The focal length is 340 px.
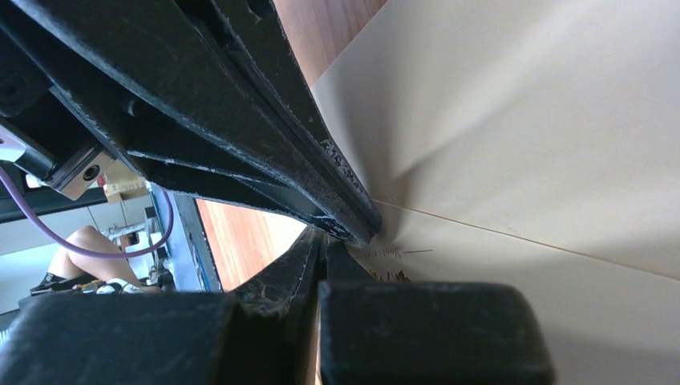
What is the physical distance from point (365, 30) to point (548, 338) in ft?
0.328

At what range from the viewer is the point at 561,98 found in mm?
68

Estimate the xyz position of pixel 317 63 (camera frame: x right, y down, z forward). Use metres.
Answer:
(-0.007, -0.051, 0.137)

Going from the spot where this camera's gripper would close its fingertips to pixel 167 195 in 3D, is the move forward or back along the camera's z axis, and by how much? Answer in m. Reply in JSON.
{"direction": "forward", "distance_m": 0.444}

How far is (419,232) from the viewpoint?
10.8cm

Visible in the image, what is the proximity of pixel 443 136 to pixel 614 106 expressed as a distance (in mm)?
39

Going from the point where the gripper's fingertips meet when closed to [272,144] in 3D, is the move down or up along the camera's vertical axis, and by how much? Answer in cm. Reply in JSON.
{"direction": "up", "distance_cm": 2.9}

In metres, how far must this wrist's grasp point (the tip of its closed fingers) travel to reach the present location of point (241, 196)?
0.044

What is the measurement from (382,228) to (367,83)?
0.051 metres

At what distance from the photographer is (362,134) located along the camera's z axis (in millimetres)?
122

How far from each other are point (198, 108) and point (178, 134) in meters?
0.036

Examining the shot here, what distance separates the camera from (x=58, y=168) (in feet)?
0.330

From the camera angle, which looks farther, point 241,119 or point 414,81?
point 414,81

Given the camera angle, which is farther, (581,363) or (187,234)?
(187,234)

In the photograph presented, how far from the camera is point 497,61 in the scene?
77 mm

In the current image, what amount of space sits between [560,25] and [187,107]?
0.075 meters

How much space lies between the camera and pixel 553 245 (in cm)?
7.5

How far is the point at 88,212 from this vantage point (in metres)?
3.705

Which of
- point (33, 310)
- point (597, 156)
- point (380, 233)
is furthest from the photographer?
point (380, 233)

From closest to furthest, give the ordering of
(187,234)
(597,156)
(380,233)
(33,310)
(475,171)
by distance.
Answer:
(33,310) < (597,156) < (475,171) < (380,233) < (187,234)

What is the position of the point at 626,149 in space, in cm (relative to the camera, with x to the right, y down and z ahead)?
(5.2, -0.7, 6.1)

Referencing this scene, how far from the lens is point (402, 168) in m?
0.110

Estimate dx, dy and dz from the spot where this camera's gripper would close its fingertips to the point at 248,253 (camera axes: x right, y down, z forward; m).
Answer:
(-0.064, 0.032, 0.127)

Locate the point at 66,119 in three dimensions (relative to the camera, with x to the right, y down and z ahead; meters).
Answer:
(-0.077, -0.020, 0.097)

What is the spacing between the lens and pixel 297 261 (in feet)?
0.321

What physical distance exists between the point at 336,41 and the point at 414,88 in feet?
0.139

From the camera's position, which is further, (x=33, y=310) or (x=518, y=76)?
(x=518, y=76)
